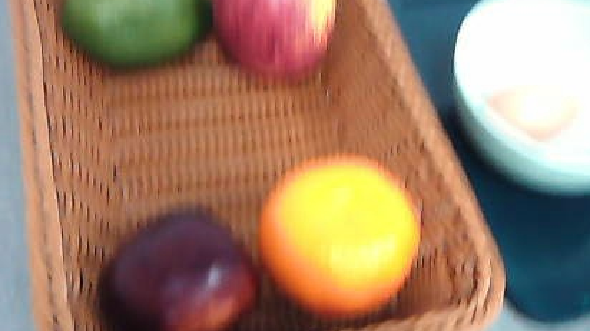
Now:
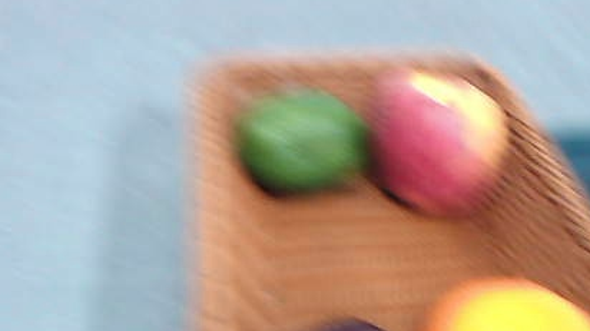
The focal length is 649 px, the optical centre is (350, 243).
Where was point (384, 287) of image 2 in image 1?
[229, 160]
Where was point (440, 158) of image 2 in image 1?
[273, 30]
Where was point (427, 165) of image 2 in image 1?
[261, 38]
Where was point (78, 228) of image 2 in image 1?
out of view
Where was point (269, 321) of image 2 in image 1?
[115, 203]
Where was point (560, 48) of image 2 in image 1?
out of view
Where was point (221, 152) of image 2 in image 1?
[43, 32]
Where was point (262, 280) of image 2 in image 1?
[104, 162]
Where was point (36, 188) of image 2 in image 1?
out of view
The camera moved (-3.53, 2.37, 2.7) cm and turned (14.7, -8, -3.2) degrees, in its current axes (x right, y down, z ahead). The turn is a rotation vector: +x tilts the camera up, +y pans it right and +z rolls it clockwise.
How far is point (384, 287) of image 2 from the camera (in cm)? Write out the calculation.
In image 1: (229, 160)
Lens distortion: small
With the camera's turn undone = (229, 160) rotated by (-14.7, 8, 3.2) degrees = (322, 324)
Disparity in x = 322 − 384 = -62 px
Pixels from centre = 322 − 350 = -28 px
Depth = (focal length × move right − pixels from centre × move ahead) / disparity = (649 × (-3.53) − (-28) × 2.7) / (-62) = (-2290.97 − (-75.6)) / (-62) = -2215.37 / (-62) = 35.7 cm
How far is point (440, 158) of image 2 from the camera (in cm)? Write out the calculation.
In image 1: (273, 30)
Lens distortion: small
With the camera's turn undone = (273, 30) rotated by (-14.7, 8, 3.2) degrees = (373, 203)
Disparity in x = 373 − 440 = -67 px
Pixels from centre = 373 − 350 = 23 px
Depth = (focal length × move right − pixels from centre × move ahead) / disparity = (649 × (-3.53) − 23 × 2.7) / (-67) = (-2290.97 − 62.1) / (-67) = -2353.07 / (-67) = 35.1 cm
